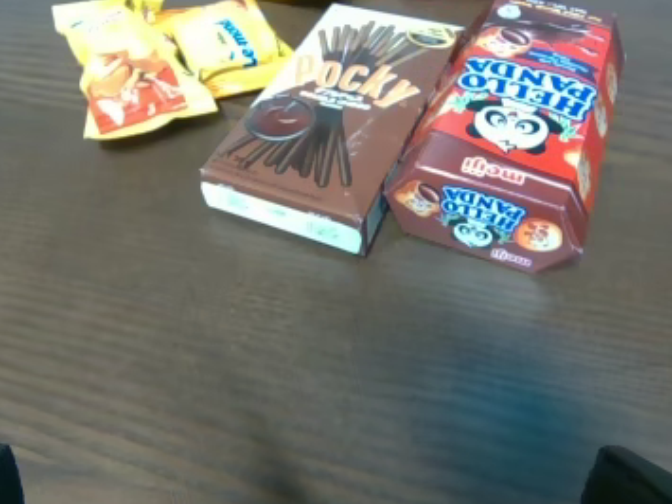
Of pixel (82, 228) and pixel (0, 18), the lower depth value goes to pixel (82, 228).
In terms of distance to the camera, between the brown Pocky box located at (315, 127) and pixel (55, 343) the larger belongs to the brown Pocky box located at (315, 127).
In the real scene, the red Hello Panda box located at (515, 133) and the brown Pocky box located at (315, 127) are separated by 86 millimeters, point to point.
Pixel (8, 0) and pixel (82, 228) sit about 228 millimeters from each other.
Between pixel (8, 0) and pixel (313, 192), the one that lies farther from the camera is pixel (8, 0).
The nearer to the camera, of the red Hello Panda box located at (515, 133) and pixel (167, 501), is pixel (167, 501).
